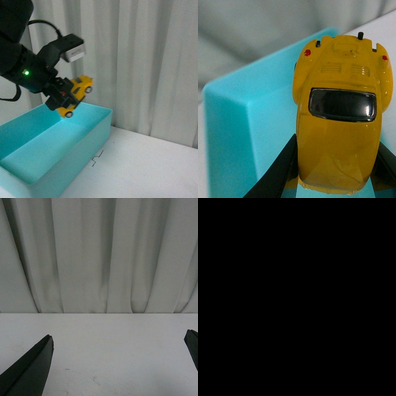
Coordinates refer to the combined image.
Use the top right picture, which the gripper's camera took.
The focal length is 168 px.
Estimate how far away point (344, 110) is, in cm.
6.6
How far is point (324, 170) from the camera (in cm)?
7.1
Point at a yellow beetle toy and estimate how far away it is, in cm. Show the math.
Location: (342, 118)
Edges: (297, 113), (381, 113)
Apparent size = 381 - 297 = 84 px
Physical size: about 3.5 cm
Distance = focal length * physical size / apparent size = 168 * 3.5 / 84 = 7.0 cm
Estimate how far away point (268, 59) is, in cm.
25.9
